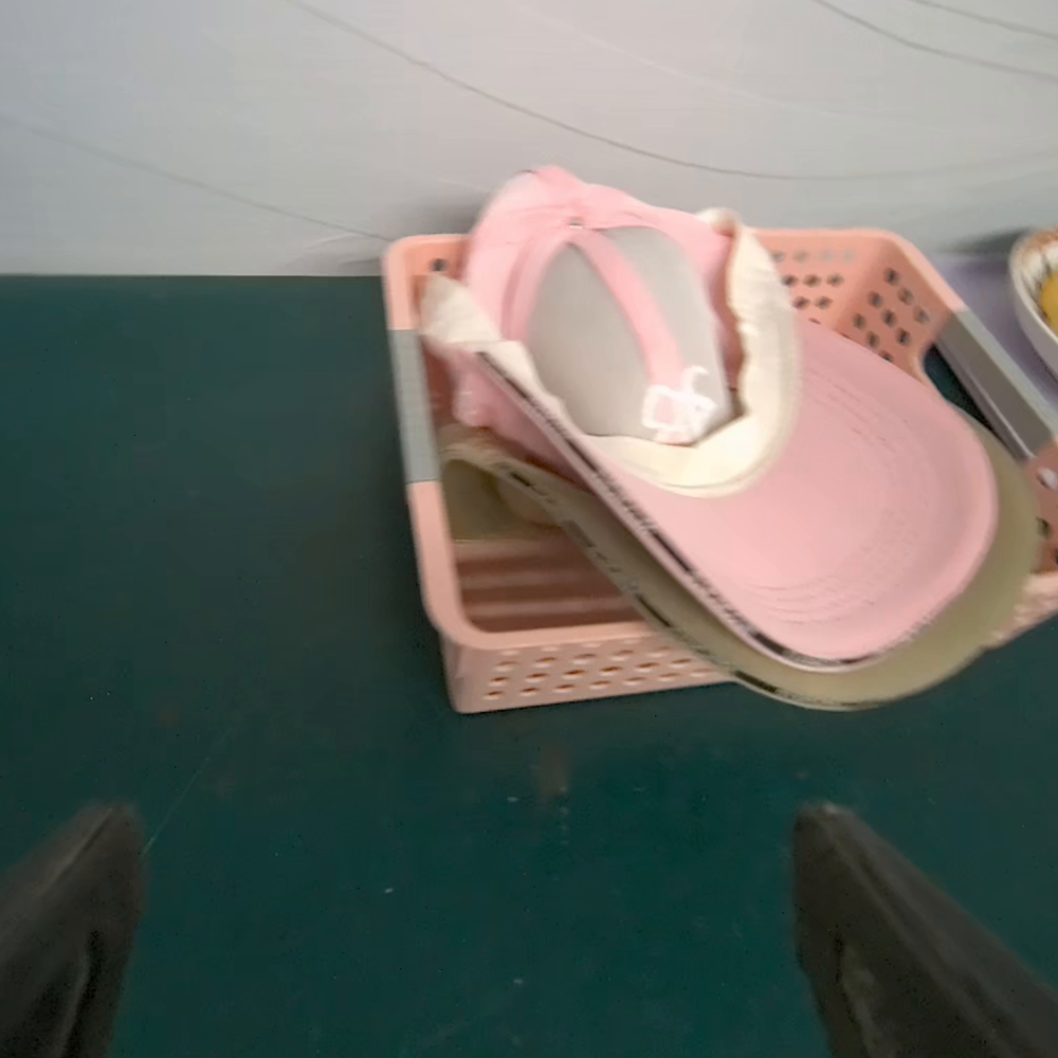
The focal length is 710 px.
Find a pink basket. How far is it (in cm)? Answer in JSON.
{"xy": [546, 639], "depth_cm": 24.7}
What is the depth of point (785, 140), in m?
0.46
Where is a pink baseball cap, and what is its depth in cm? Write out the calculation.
Pixel: (792, 472)
Edges: (476, 225), (956, 595)
Span in pixels = sqrt((956 - 476)**2 + (595 - 225)**2) = 606 px
Physical span ~ 23.8 cm
Depth = focal length * physical span / span in pixels = 710 * 23.8 / 606 = 27.9 cm
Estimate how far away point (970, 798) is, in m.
0.30
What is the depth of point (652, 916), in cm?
26.3
